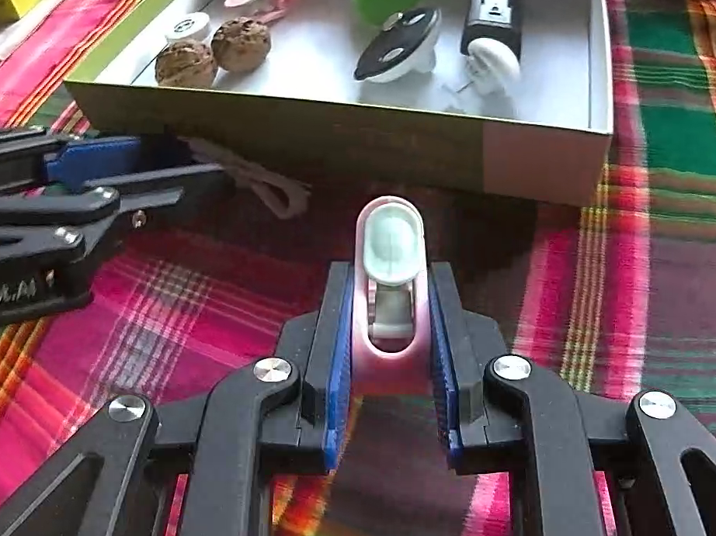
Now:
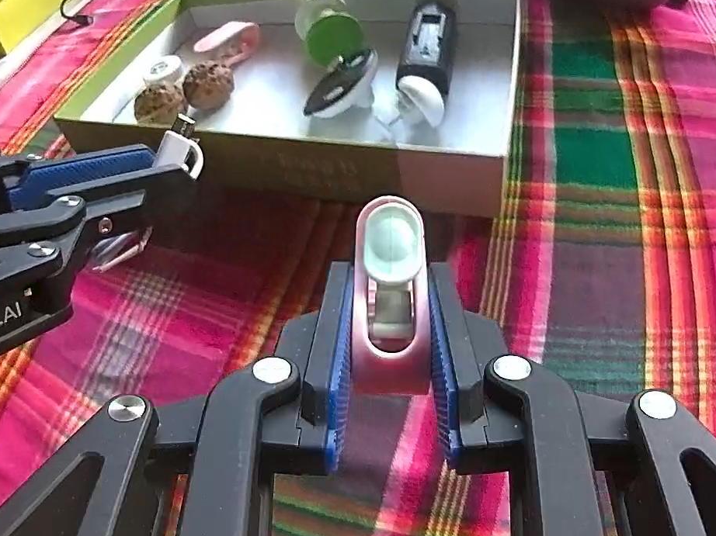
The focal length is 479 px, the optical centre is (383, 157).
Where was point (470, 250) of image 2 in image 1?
[559, 244]
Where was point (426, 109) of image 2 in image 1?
[502, 75]
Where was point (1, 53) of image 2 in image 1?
[15, 17]
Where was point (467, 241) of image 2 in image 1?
[556, 233]
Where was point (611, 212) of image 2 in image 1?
[708, 204]
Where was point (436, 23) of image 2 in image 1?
out of view
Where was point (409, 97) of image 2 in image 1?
[482, 60]
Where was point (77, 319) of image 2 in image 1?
[85, 316]
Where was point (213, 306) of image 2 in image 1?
[248, 305]
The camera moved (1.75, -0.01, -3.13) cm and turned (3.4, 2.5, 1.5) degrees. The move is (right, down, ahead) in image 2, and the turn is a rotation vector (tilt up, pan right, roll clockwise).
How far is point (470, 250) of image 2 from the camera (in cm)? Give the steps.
In image 1: (559, 244)
Lens distortion: too large to triangulate
Estimated depth: about 17.6 cm
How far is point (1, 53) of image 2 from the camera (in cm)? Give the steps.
In image 1: (15, 17)
Lens distortion: too large to triangulate
Estimated depth: about 43.4 cm
